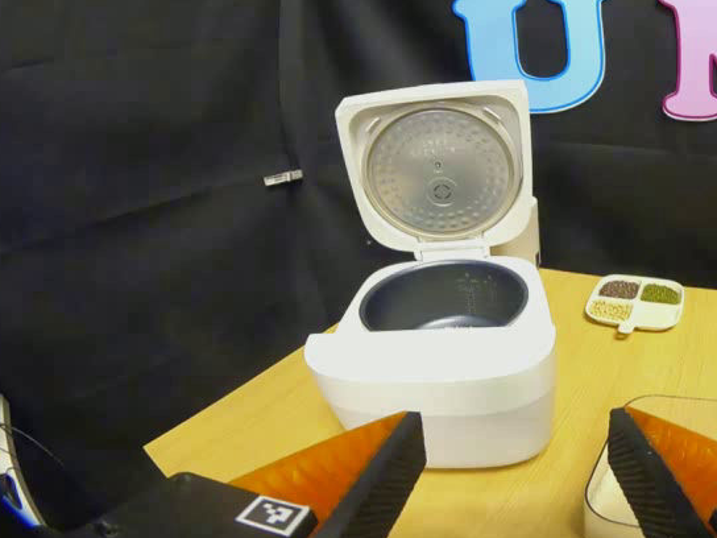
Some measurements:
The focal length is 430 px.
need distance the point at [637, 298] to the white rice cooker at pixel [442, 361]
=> approx. 480 mm
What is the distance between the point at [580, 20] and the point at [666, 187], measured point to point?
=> approx. 403 mm
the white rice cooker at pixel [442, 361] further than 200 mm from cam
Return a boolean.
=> true
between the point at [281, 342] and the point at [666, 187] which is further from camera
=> the point at [281, 342]
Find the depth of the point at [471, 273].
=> approx. 563 mm
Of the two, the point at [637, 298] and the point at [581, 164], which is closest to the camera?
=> the point at [637, 298]
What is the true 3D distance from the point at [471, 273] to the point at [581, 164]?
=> approx. 378 mm
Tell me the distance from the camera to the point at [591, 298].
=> approx. 633 mm
